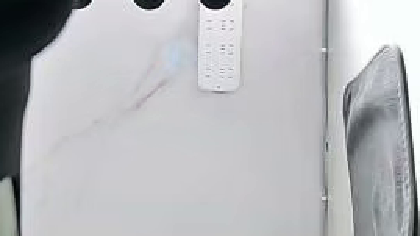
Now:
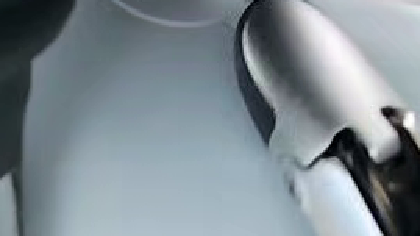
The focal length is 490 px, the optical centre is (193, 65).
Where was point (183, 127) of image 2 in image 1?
out of view
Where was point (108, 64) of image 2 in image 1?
out of view
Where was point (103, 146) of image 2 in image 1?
out of view
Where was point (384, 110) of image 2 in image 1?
out of view
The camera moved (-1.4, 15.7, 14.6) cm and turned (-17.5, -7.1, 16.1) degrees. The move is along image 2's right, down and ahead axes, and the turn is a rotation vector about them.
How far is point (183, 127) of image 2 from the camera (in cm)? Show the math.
Same point in image 1: out of view, so can't triangulate
Estimated depth ≈ 9.9 cm
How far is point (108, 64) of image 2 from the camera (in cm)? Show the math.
Same point in image 1: out of view, so can't triangulate
Estimated depth ≈ 9.9 cm
